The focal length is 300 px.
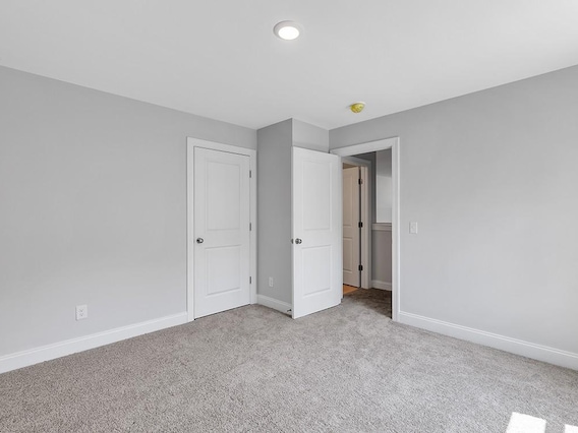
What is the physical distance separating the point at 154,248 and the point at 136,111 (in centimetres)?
138

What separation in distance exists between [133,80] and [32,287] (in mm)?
1875

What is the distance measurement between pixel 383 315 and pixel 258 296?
1591mm

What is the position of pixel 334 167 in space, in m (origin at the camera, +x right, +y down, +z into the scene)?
(0.59, -0.64, 3.87)

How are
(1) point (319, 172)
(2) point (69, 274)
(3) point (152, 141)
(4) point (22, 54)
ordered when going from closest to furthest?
1. (4) point (22, 54)
2. (2) point (69, 274)
3. (3) point (152, 141)
4. (1) point (319, 172)

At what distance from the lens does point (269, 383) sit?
2.10 m

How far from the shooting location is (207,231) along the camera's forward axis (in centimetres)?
354

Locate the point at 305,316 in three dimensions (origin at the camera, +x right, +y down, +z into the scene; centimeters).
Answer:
(20, 116, 348)

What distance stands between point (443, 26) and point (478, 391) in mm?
2367

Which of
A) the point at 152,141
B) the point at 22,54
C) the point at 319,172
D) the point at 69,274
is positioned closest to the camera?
the point at 22,54

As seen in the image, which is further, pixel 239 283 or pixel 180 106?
pixel 239 283

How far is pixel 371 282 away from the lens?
4.89 metres

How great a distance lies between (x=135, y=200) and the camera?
2.99m

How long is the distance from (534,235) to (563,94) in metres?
1.13

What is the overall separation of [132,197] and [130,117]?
79 centimetres

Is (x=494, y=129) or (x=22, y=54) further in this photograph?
(x=494, y=129)

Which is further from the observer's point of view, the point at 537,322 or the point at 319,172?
the point at 319,172

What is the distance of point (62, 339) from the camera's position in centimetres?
256

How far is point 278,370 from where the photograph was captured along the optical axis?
2.28 meters

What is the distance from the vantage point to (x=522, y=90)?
2492mm

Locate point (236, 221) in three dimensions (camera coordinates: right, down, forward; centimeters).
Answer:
(-66, 6, 383)

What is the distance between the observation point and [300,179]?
11.4 ft

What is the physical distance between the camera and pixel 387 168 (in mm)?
4866
